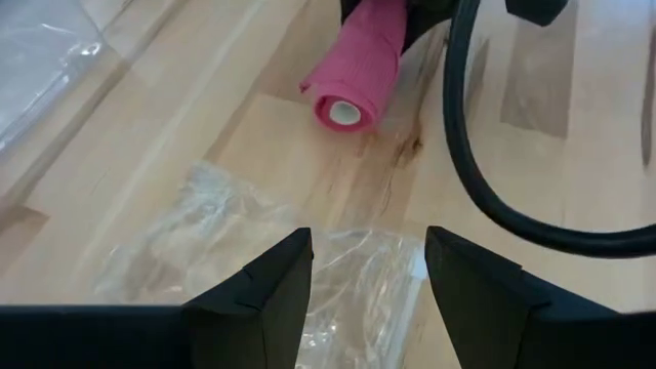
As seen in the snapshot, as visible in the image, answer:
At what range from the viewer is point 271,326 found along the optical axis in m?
0.064

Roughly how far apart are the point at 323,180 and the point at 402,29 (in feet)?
0.366

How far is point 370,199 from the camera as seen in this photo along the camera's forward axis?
215mm

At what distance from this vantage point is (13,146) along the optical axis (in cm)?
25.4

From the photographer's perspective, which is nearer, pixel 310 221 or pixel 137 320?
pixel 137 320

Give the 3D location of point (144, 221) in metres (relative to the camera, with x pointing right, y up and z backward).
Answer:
(-0.124, -0.022, -0.218)

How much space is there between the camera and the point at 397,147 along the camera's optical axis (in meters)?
0.231

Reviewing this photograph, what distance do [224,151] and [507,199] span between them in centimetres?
19.4

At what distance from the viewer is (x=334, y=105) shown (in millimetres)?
216

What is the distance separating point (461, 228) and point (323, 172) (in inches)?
3.75

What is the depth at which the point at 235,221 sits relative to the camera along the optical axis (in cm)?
21.4

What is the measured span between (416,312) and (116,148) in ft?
0.788

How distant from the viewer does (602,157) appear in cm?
21.7

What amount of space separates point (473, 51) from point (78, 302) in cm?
33.0

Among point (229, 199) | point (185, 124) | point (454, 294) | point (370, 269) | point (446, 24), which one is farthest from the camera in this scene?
point (446, 24)

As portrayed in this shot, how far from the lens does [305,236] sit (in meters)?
0.097

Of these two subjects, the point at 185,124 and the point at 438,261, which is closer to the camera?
the point at 438,261

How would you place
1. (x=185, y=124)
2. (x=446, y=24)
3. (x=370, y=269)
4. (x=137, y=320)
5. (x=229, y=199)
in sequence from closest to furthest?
(x=137, y=320) < (x=370, y=269) < (x=229, y=199) < (x=185, y=124) < (x=446, y=24)

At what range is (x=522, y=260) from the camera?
19.1 cm

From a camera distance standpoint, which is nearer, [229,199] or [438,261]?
[438,261]

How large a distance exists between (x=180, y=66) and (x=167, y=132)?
0.230ft

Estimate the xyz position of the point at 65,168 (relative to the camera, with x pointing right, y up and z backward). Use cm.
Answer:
(-19.7, 1.4, -24.2)

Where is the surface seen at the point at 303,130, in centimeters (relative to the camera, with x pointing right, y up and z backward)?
(-2.0, 4.2, -24.3)
